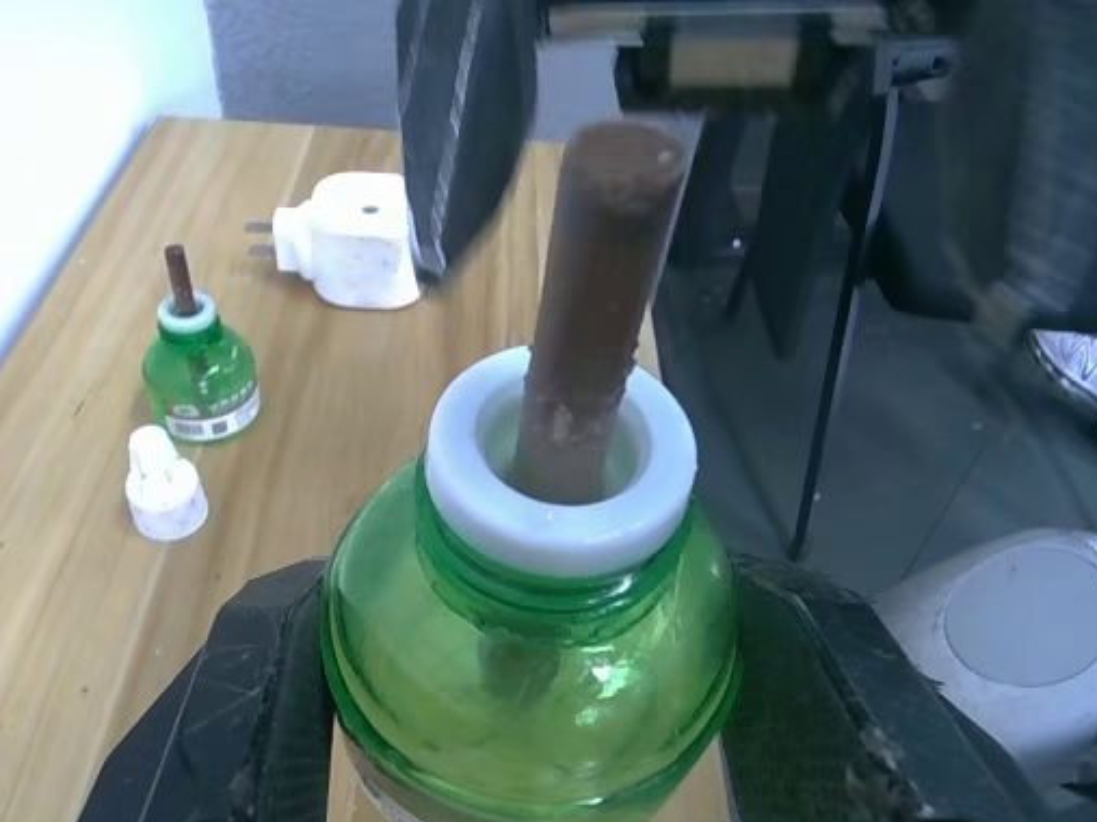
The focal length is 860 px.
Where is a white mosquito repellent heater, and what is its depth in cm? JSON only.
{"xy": [347, 236], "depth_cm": 38.6}
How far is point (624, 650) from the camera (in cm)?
7.4
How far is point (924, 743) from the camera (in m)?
0.06
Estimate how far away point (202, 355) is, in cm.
33.2
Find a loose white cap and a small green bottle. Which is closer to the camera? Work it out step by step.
Loose white cap: at (163, 487), depth ~ 31.0 cm
Small green bottle: at (524, 660), depth ~ 7.3 cm
Depths: 7.3 < 31.0
Answer: small green bottle
